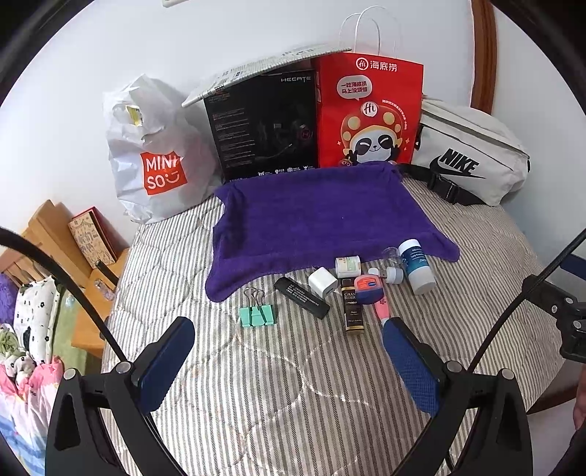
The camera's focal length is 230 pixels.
How far into the scene is pixel (x=220, y=195), counting from the camera? Tell me briefly.
The picture puts pixel (x=220, y=195) at a depth of 0.410 m.
Looking at this photo, is pixel (x=293, y=440) farther from the camera than pixel (x=366, y=153)? Write 1 for yes and 0 for no.
0
distance pixel (x=220, y=195) and pixel (x=310, y=346)
Tell me briefly.
distance from pixel (x=220, y=195) to pixel (x=310, y=346) is roughly 0.316 m
When you look at this photo, can you tell me which of the two, pixel (x=141, y=150) or pixel (x=157, y=112), is positioned farther away from the camera that took it? Tell me briefly.
For pixel (x=141, y=150) versus pixel (x=157, y=112), the deeper object is pixel (x=141, y=150).
